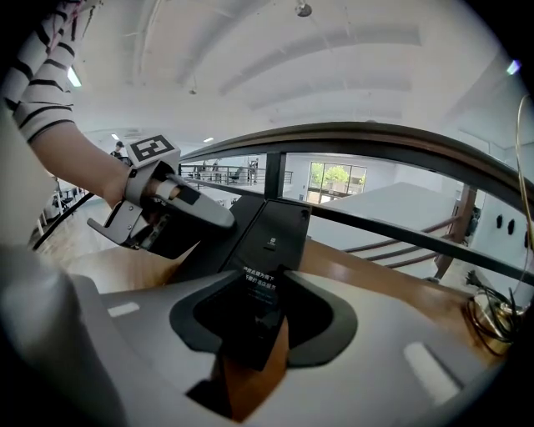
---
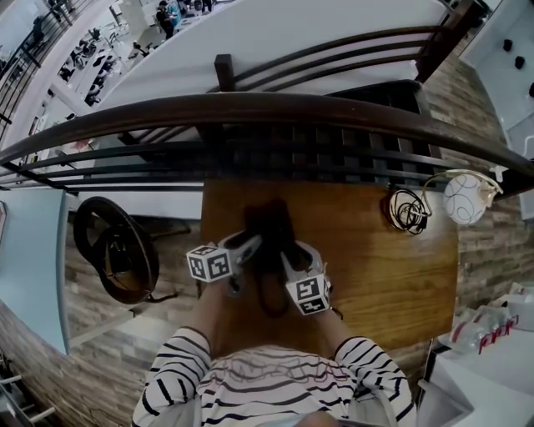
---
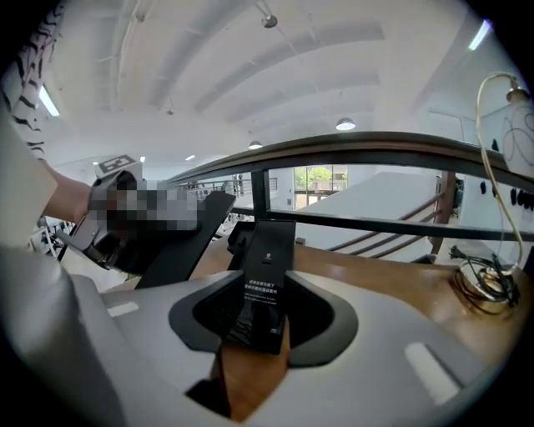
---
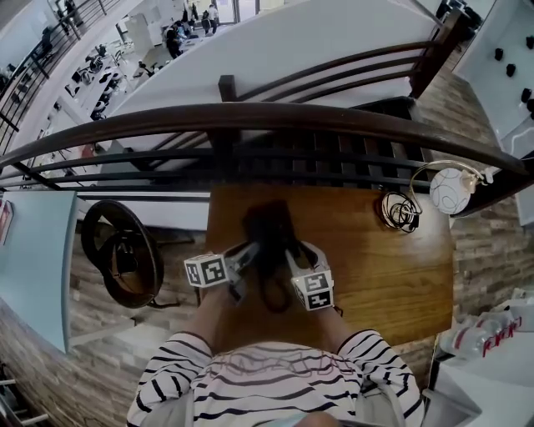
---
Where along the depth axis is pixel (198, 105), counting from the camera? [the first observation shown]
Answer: ~3.15 metres
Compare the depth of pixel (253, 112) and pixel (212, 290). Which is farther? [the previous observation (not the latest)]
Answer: pixel (253, 112)
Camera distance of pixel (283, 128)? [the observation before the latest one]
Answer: ~4.68 metres
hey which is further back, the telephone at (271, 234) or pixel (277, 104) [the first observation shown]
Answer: pixel (277, 104)
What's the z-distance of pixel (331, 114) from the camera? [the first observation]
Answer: ~3.58 metres
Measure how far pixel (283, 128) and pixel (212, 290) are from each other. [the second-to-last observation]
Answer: ~5.83 metres
